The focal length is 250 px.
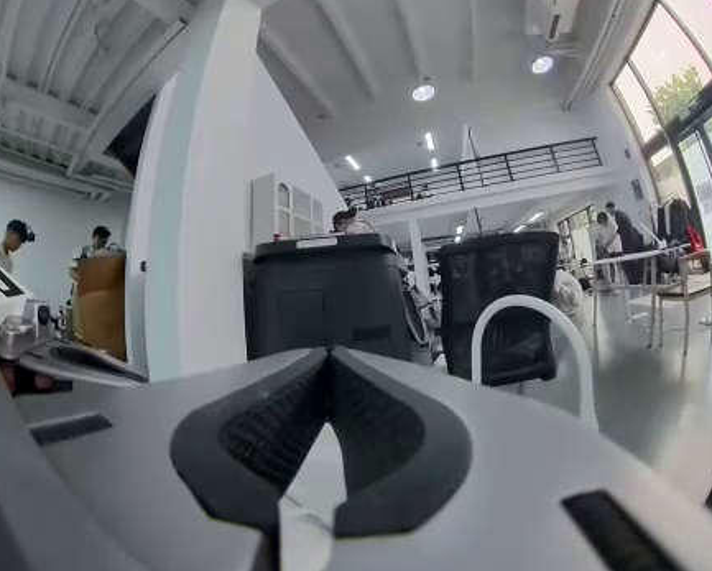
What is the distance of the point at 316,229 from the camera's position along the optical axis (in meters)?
2.680

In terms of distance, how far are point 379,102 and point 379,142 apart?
1.098 metres

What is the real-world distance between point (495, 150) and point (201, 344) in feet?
22.209

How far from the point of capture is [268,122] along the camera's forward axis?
89.39 inches

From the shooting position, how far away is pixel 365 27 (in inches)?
130.87

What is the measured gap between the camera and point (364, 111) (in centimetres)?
548.5

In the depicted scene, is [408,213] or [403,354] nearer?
[403,354]

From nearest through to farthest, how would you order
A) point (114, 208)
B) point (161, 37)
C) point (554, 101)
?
point (161, 37) < point (114, 208) < point (554, 101)

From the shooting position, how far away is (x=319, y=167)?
134.51 inches

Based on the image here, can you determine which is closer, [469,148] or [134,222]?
[134,222]

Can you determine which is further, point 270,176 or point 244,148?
point 270,176

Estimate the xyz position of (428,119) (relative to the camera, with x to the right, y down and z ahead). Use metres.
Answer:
(1.919, -4.075, 5.223)

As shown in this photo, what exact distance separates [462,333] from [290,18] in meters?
5.995

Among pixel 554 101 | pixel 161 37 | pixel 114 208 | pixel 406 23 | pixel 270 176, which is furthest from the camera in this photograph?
pixel 554 101

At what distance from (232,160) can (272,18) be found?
17.665 feet

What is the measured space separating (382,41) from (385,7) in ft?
2.702

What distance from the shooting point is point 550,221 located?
18.352 ft

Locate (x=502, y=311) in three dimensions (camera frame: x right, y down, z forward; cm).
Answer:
(58.3, 12.3, 94.4)

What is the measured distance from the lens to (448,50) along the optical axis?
3.686 m

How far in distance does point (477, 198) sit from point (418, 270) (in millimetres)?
2148

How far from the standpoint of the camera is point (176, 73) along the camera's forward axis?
1023mm

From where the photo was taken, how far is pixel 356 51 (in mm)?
3893

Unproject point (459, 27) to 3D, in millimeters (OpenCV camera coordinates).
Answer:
(2242, -4930, 3082)
